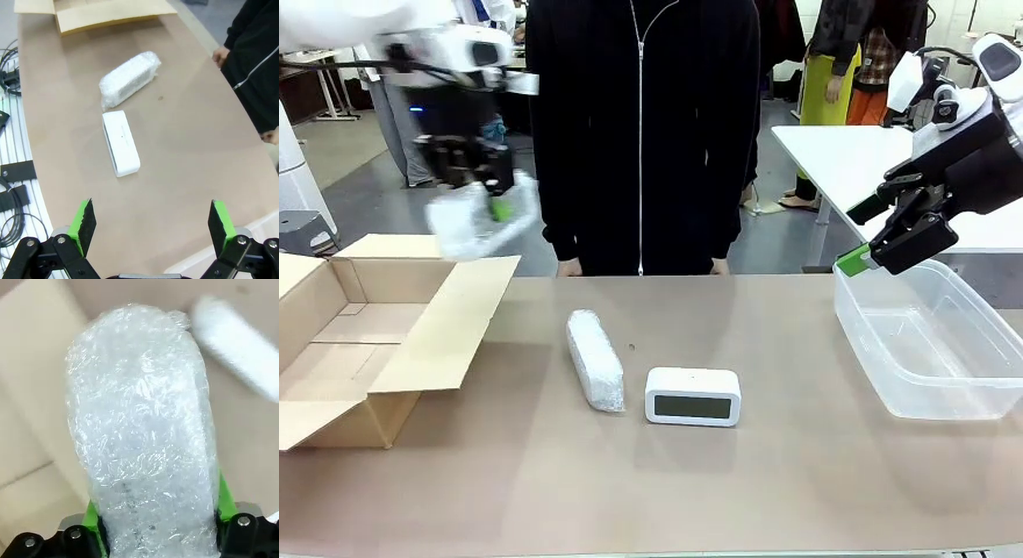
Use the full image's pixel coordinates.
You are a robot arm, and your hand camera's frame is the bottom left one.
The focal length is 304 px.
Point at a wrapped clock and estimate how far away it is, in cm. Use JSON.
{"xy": [141, 451], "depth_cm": 10.8}
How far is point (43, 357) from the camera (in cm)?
31.8
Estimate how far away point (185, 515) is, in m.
0.115
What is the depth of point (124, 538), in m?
0.119
